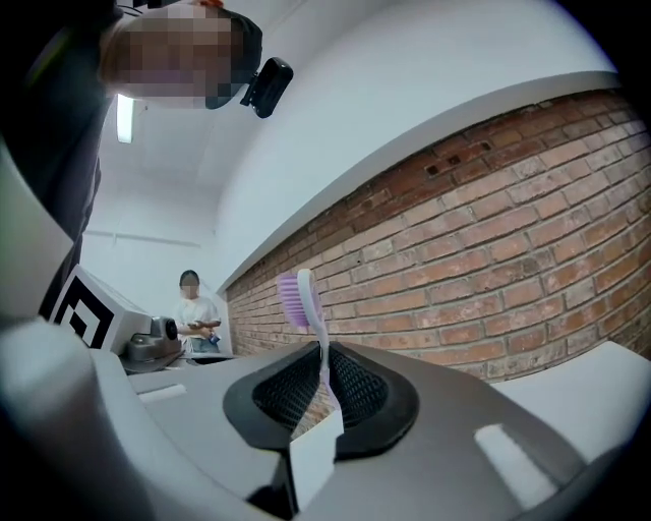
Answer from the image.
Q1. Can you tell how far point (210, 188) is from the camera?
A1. 1992 mm

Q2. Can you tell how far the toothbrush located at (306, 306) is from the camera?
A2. 89 mm

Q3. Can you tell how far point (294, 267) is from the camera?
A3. 773 mm

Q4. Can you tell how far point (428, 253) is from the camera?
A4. 374 mm

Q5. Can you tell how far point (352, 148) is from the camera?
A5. 402 mm

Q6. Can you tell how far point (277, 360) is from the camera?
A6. 76 mm

